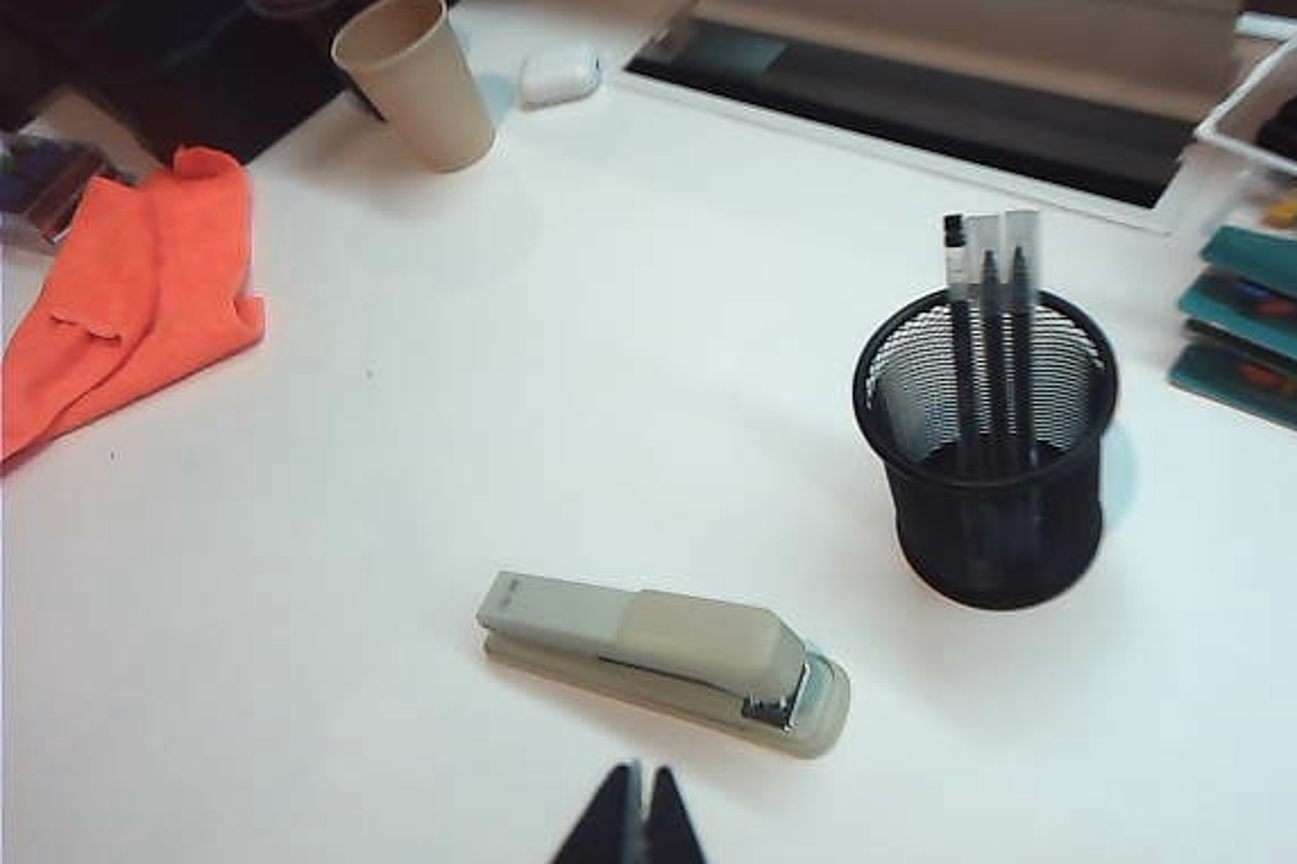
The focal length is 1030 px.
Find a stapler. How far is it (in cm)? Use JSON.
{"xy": [713, 663], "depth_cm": 37.0}
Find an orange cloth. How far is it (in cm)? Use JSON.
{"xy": [143, 302], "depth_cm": 67.4}
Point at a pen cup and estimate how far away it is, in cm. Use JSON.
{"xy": [1005, 540], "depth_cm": 38.2}
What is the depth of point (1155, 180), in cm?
53.2
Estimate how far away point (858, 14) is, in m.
0.670
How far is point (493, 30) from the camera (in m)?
0.806
